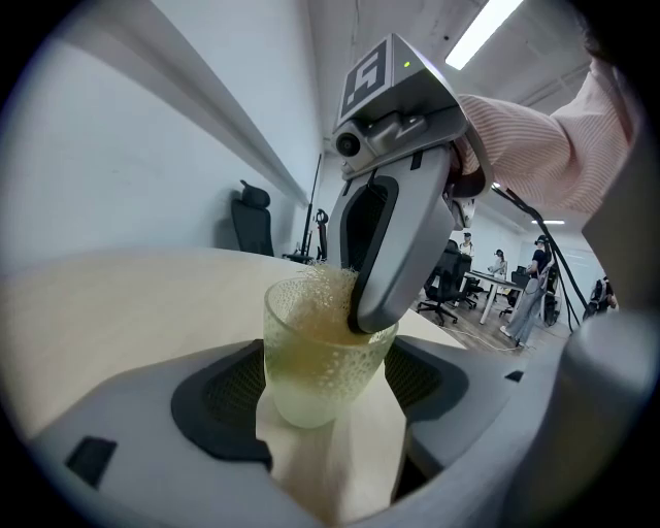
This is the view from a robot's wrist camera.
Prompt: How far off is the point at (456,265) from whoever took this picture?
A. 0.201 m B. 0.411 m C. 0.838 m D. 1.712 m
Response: D

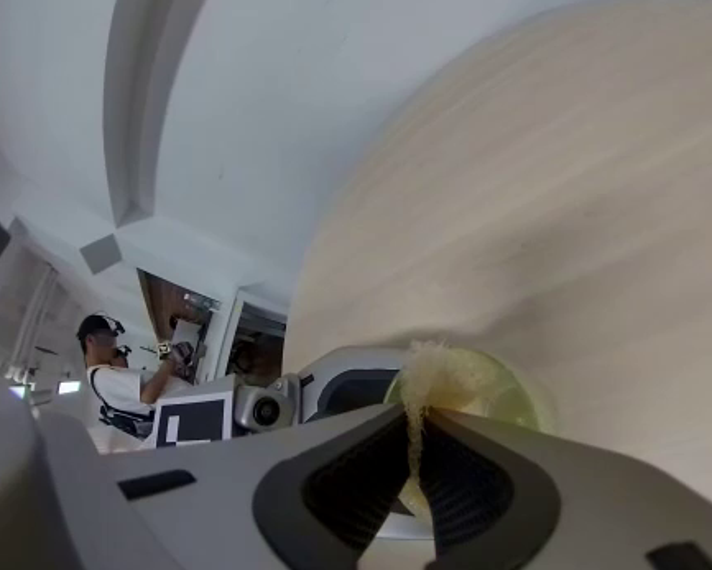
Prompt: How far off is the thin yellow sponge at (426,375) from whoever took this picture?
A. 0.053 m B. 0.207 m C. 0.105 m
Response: C

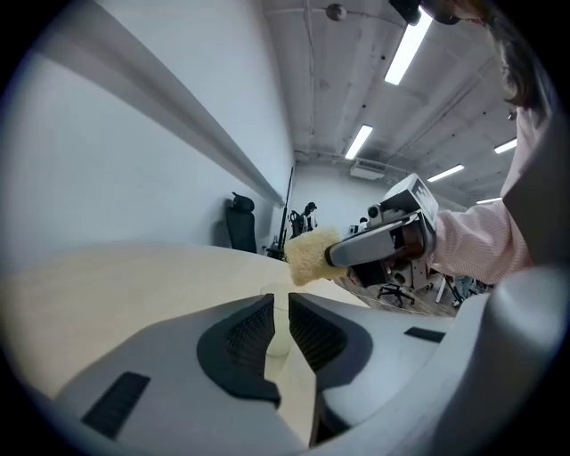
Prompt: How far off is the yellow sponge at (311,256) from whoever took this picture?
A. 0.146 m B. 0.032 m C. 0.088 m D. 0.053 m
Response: A

